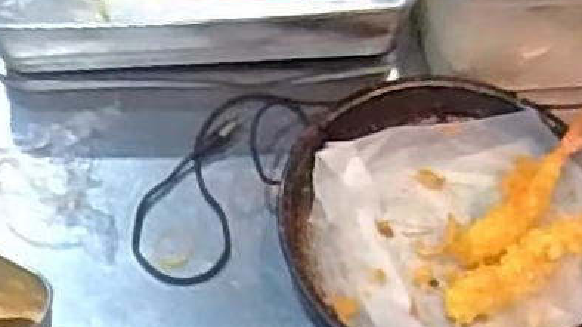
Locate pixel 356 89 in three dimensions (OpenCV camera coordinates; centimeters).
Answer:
(4.3, -4.8, 64.3)

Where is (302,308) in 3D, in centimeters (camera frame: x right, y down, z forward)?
(0.7, 8.5, 57.1)

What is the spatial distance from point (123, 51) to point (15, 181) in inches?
4.16

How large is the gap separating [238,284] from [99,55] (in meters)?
0.175

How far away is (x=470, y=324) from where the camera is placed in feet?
1.852

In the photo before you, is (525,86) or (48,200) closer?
(48,200)

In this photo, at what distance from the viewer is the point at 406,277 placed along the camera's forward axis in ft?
1.925

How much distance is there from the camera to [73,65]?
63.6 centimetres

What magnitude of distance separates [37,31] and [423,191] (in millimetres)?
259

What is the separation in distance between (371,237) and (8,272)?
0.703 feet

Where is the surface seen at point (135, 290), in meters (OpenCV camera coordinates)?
(-0.092, 0.075, 0.577)

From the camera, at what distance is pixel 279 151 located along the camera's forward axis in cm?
62.6

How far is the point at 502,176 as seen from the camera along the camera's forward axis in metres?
0.619

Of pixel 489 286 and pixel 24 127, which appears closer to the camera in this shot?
pixel 489 286

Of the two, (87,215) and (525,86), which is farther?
(525,86)

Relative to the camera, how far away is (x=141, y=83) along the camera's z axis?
2.128 ft

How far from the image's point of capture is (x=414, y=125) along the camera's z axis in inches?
25.32

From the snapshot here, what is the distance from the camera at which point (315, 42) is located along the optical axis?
2.116 ft

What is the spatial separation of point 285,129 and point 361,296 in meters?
0.124

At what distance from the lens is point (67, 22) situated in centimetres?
60.3

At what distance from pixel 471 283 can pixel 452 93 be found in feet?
0.474
